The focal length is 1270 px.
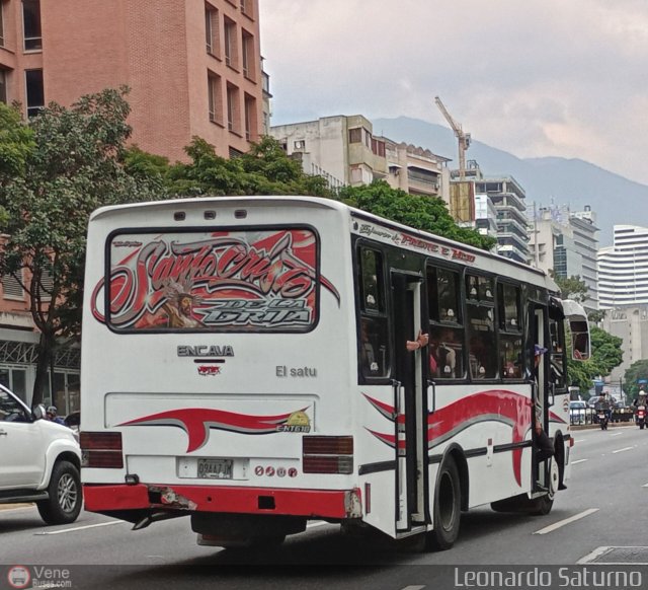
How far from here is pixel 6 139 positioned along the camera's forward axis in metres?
26.8

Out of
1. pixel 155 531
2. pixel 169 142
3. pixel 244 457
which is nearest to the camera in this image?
pixel 244 457

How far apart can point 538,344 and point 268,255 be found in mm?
6570

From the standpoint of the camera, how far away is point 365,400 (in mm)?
10328

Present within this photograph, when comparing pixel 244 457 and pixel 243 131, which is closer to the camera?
pixel 244 457

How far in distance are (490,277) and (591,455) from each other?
62.1 ft

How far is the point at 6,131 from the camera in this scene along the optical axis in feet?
87.1

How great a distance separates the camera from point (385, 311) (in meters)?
11.0

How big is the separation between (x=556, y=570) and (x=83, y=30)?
43.8 metres

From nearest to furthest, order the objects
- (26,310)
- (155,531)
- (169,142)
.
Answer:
(155,531) < (26,310) < (169,142)

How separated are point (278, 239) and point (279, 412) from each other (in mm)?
1423

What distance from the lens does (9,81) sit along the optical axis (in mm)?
50594

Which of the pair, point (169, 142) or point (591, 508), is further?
point (169, 142)

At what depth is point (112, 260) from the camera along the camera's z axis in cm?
1091

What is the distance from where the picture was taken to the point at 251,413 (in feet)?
33.7

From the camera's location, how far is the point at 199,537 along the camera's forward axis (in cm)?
1161

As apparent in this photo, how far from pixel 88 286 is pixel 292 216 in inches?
76.2

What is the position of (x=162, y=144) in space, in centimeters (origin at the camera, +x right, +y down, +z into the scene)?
(-640, -595, 5022)

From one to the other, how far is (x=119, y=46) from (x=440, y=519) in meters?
41.4

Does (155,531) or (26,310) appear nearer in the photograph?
(155,531)

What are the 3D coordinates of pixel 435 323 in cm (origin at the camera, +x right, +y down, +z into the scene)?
(108, 28, 1220)

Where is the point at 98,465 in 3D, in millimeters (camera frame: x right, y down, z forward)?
(-1891, 1432, 10641)

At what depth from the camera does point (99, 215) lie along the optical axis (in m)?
10.9
